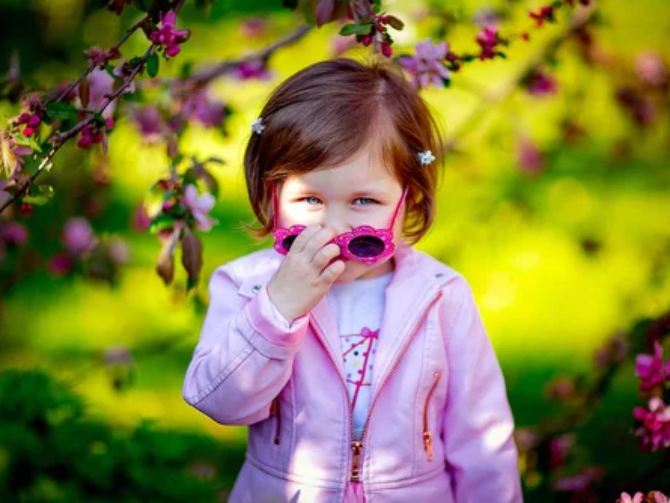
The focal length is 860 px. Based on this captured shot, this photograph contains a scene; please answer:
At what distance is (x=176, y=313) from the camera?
346 centimetres

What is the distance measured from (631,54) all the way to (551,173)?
828mm

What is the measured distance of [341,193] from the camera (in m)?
1.72

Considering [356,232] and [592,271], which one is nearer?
[356,232]

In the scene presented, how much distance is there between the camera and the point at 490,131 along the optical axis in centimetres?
396

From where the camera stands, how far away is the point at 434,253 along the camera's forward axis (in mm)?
3603

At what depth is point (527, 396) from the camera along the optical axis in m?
3.06

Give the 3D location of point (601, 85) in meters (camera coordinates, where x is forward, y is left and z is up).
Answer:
(4.69, -1.45, 0.91)

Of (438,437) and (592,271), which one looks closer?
(438,437)

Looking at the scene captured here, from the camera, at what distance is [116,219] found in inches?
152

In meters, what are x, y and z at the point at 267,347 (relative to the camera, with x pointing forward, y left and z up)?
(1.64, 0.13, -0.18)

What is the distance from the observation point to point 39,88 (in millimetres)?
2159

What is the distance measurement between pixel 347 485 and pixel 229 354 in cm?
37

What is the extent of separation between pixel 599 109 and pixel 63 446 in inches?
152

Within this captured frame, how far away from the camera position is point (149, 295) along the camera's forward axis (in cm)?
353

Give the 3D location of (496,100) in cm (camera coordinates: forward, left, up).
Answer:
(339, -64, 60)

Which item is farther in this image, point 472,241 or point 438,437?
point 472,241

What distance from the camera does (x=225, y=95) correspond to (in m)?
4.55

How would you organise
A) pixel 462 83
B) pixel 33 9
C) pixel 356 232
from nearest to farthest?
pixel 356 232 < pixel 462 83 < pixel 33 9

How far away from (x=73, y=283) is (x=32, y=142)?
1.88 metres

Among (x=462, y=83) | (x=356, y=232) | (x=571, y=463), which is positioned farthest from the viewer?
(x=462, y=83)

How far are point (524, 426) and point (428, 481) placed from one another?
1.19 meters

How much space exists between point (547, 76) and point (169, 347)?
1.90m
